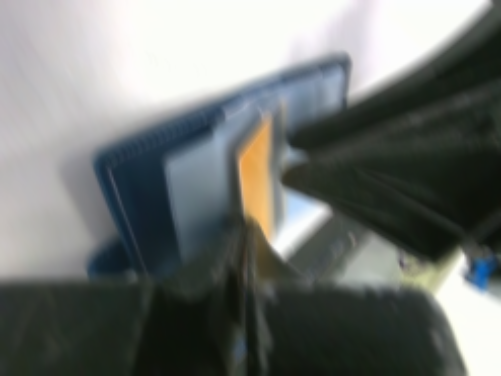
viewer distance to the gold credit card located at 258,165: 15.0 cm
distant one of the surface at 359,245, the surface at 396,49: the surface at 359,245
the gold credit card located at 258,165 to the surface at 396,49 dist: 16.6 cm
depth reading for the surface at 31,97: 8.9 cm
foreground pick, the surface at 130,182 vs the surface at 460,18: the surface at 130,182
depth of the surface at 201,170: 13.1 cm
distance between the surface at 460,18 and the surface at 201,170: 33.1 cm
